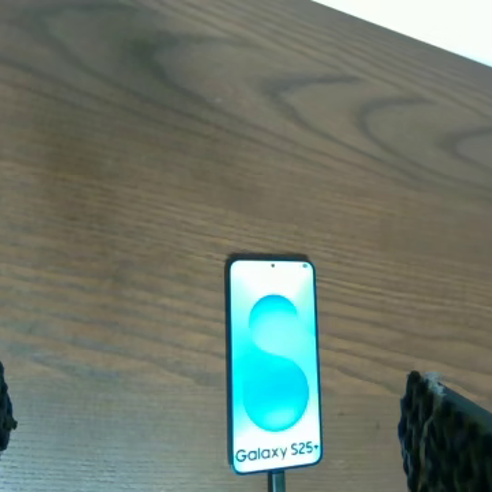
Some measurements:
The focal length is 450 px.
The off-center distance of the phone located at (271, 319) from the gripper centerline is 4.7 cm to the right.
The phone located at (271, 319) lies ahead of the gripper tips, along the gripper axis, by 21.1 cm.
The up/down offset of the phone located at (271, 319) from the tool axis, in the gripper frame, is 12.8 cm down.
